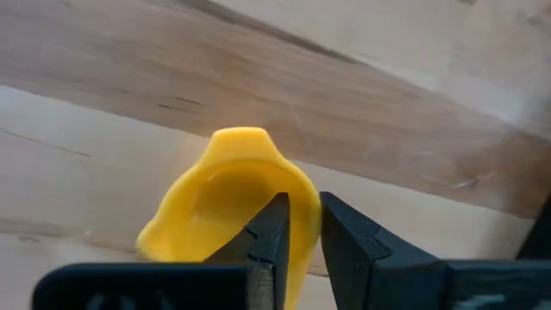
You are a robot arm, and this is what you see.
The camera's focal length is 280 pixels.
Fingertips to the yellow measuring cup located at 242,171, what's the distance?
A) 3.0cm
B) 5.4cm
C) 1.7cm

A) 3.0cm

